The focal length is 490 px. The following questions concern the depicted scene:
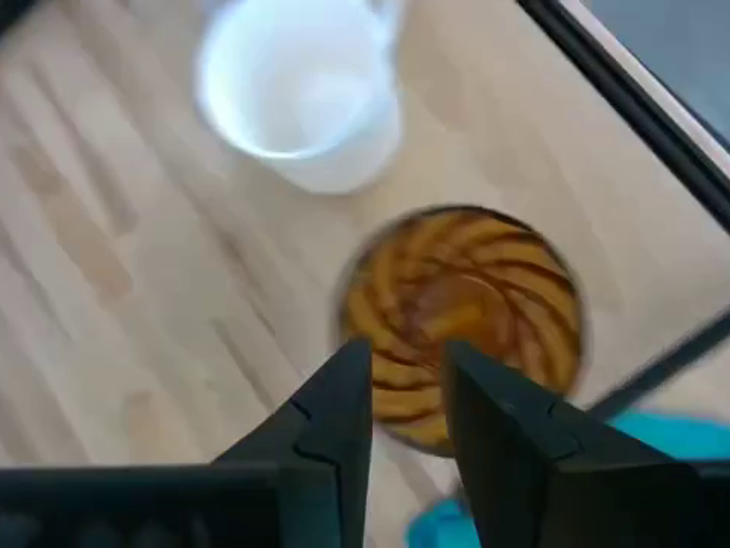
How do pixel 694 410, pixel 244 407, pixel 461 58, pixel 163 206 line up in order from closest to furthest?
pixel 461 58 → pixel 694 410 → pixel 244 407 → pixel 163 206

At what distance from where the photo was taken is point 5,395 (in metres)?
0.510

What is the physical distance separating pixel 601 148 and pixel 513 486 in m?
0.256

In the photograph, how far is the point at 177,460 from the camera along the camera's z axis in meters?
0.468

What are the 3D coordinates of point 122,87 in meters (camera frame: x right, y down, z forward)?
(-0.252, -0.194, 0.516)

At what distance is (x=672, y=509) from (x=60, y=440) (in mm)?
578

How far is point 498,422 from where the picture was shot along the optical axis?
0.076 m

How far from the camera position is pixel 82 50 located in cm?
53.0

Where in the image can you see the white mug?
(297, 84)

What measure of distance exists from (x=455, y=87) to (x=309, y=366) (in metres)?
0.270

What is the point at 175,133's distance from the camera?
49.9 centimetres

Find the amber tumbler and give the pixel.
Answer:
(464, 318)

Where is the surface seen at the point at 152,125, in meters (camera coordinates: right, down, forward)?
(-0.215, -0.151, 0.505)

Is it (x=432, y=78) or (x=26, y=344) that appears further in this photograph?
(x=26, y=344)

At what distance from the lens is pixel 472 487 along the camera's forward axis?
0.290 ft

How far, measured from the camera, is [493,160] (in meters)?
0.290

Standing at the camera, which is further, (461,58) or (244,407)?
(244,407)

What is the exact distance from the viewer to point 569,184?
0.280m

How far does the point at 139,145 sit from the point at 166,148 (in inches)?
1.24
